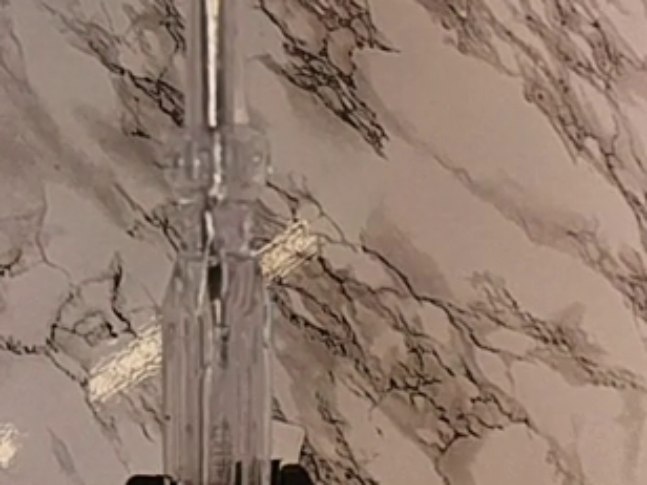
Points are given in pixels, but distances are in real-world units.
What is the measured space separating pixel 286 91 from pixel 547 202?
151 mm

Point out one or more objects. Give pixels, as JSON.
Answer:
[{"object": "screwdriver", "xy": [211, 269]}]

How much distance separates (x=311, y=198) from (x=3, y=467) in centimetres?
17.4

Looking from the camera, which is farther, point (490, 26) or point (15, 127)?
point (490, 26)

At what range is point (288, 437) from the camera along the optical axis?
0.296 meters

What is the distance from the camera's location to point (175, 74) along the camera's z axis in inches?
12.26

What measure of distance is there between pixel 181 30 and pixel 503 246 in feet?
0.616

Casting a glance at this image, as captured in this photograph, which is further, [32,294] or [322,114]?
[322,114]

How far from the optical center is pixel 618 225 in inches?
15.27

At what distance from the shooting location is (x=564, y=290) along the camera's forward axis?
14.33 inches

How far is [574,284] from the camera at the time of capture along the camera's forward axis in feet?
1.205

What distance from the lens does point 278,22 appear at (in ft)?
1.104

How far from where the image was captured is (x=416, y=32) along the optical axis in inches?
14.35

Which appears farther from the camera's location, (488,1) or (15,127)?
(488,1)

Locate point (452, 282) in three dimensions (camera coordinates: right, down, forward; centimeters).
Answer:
(6.1, 1.9, 34.1)

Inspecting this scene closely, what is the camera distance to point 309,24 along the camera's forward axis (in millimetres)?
342

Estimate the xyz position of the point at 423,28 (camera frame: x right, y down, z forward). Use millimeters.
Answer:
(54, -110, 367)

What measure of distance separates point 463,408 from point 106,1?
0.250 m
